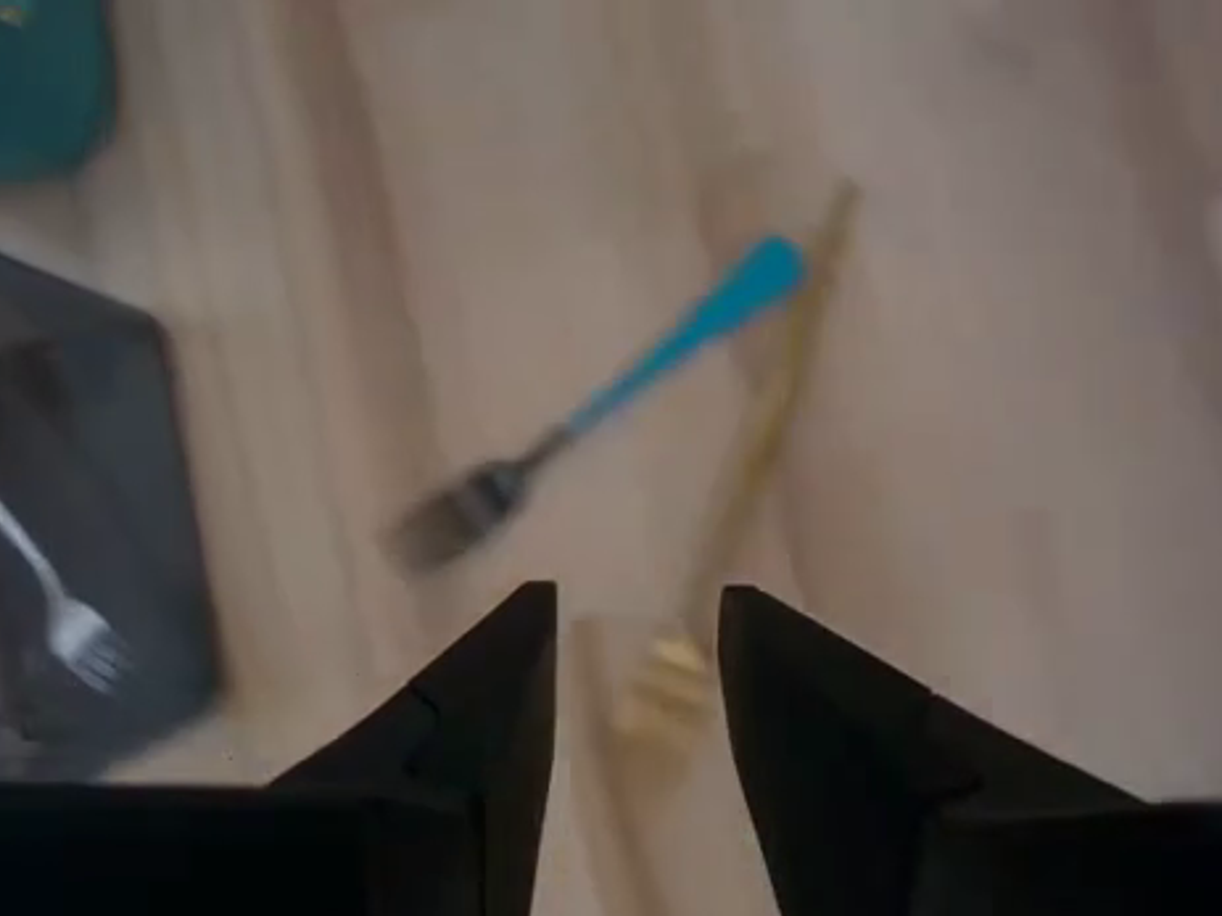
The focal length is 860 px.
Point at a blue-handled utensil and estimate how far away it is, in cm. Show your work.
Position in the image: (460, 513)
Edges: (401, 561), (800, 253)
Size in the image = sqrt((800 - 401)^2 + (561 - 253)^2) = 504 px
True size: about 17.8 cm
Depth = focal length * true size / size in the image = 860 * 17.8 / 504 = 30.4 cm
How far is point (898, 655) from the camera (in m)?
0.270
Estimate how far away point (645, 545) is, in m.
0.294
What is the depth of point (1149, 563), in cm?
24.9
